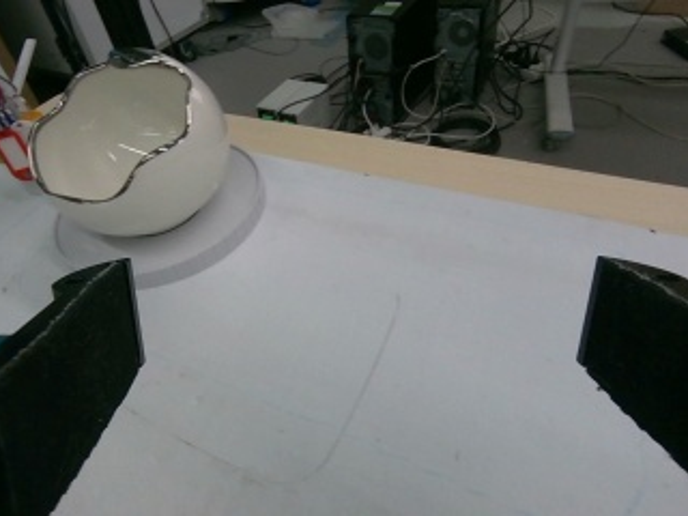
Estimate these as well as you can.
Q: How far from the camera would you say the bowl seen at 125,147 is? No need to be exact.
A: 37 cm
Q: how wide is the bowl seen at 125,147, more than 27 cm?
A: nope
